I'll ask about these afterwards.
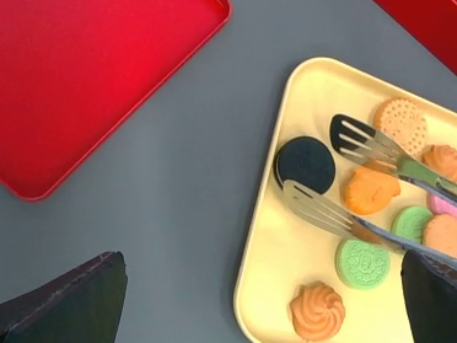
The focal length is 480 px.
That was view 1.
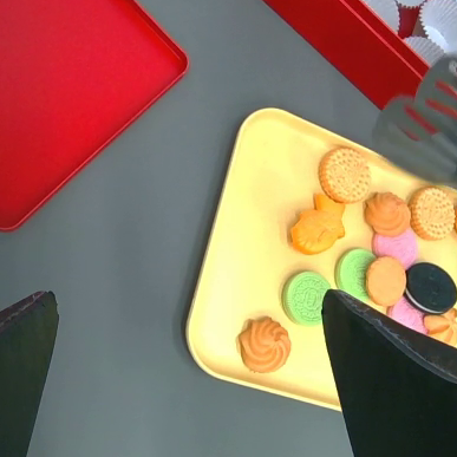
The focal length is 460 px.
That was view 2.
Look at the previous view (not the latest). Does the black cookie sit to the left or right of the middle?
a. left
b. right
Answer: b.
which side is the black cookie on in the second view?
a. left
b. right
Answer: b.
